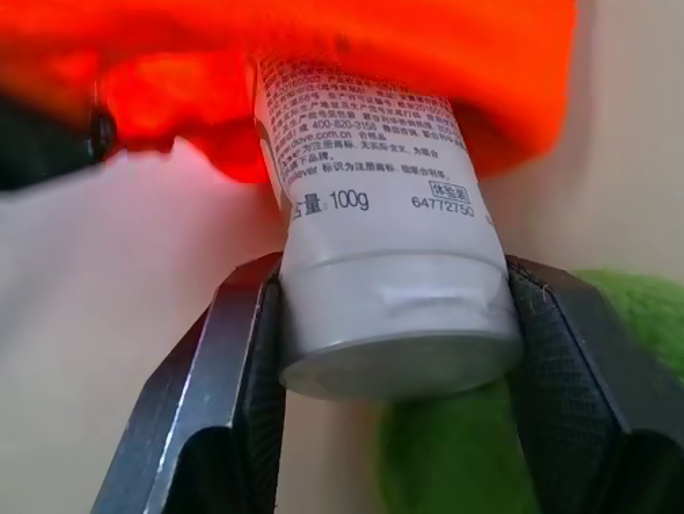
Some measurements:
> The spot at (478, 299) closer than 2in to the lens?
no
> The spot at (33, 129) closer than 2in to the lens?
no
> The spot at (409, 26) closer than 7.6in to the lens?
yes
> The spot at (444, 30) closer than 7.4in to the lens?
yes
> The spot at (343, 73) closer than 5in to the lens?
yes
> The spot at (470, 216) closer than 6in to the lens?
yes
